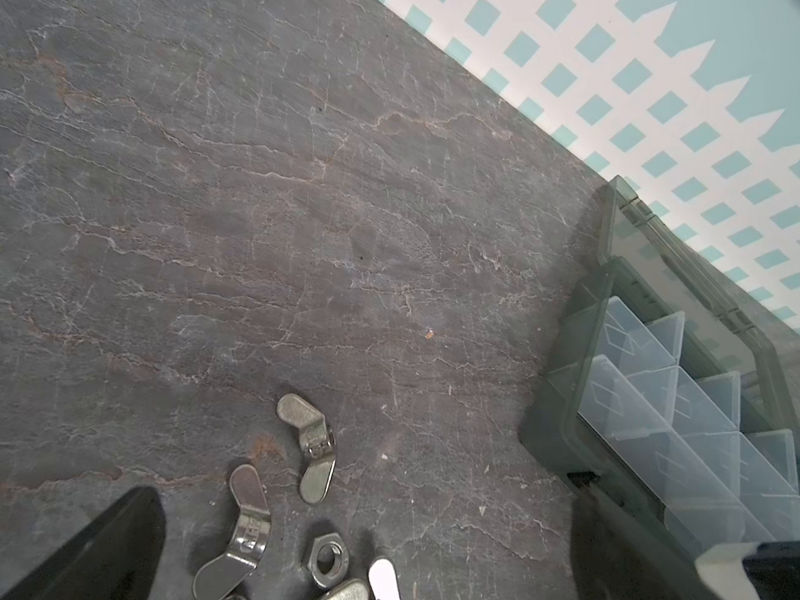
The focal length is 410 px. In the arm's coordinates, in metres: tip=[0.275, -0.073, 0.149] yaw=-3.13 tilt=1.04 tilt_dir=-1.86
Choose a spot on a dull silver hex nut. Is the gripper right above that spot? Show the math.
Dull silver hex nut: pixel (326, 543)
Going straight down, the gripper lands at: (226, 519)
Error right in the image ≈ 0.052 m
Error up in the image ≈ -0.011 m
Image right, in the arm's axes = (cos(yaw), sin(yaw)) = (cos(-3.13), sin(-3.13)) = (-1.000, -0.012)
Image up, in the arm's axes = (-sin(yaw), cos(yaw)) = (0.012, -1.000)
Move = error right × image right + error up × image up = 0.052 × (-1.000, -0.012) + (-0.011) × (0.012, -1.000) = (-0.052, 0.010) m
Target = tip + move = (0.275, -0.073) + (-0.052, 0.010) = (0.223, -0.063) m
Distance to move = √((-0.052)² + 0.010²) = 0.053 m
Lined up (within 0.02 m)? 0.053 ≥ 0.02, so no
